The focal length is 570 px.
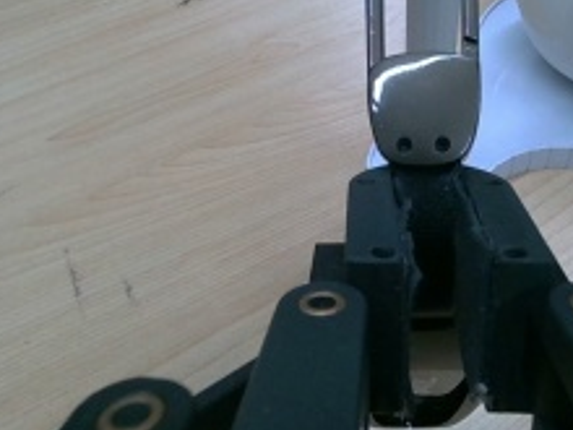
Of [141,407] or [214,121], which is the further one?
[214,121]

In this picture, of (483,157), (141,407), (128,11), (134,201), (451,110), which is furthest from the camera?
(128,11)

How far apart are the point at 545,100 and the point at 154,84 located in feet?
0.762

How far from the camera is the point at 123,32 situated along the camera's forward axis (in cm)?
39.7

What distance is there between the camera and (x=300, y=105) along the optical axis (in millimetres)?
332

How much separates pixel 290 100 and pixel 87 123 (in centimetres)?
11.8

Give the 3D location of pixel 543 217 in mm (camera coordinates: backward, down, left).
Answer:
(-264, 2, -126)

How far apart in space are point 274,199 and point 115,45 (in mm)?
178

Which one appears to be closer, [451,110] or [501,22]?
[451,110]

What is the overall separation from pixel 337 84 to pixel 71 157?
155 millimetres

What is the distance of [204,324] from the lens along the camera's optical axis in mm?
256

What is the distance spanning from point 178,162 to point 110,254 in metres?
0.062

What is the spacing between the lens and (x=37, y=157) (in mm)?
333

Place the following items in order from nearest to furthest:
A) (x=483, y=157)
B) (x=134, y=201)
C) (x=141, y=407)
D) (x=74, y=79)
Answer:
(x=141, y=407) < (x=483, y=157) < (x=134, y=201) < (x=74, y=79)

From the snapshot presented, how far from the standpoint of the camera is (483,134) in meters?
0.282

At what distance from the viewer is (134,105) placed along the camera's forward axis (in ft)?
1.149

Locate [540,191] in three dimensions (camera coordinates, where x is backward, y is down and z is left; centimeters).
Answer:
(-27.3, -1.2, -12.9)

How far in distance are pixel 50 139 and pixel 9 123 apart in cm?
3.3

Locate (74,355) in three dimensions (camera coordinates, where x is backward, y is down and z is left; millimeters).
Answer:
(-256, 59, 88)

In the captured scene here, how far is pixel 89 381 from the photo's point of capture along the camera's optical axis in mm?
248

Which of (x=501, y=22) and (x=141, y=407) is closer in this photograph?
(x=141, y=407)

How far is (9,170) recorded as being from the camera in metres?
0.330

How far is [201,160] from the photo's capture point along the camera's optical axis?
31.6 centimetres
